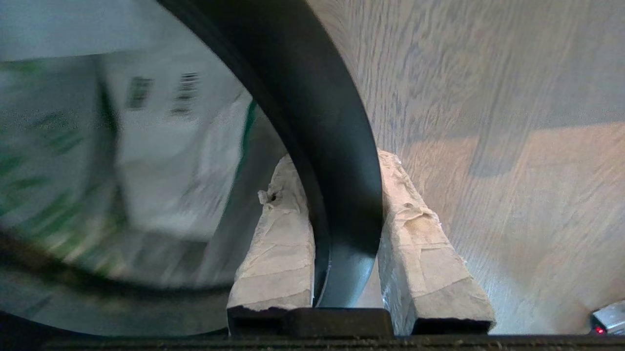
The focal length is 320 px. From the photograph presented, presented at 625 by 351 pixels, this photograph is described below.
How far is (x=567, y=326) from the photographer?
0.861 metres

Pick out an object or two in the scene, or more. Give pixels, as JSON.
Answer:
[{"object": "trash bag", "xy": [161, 146]}]

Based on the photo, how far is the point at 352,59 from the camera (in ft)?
1.459

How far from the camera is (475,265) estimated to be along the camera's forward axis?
0.715 metres

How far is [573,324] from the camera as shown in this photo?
2.864 ft

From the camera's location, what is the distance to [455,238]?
2.157ft
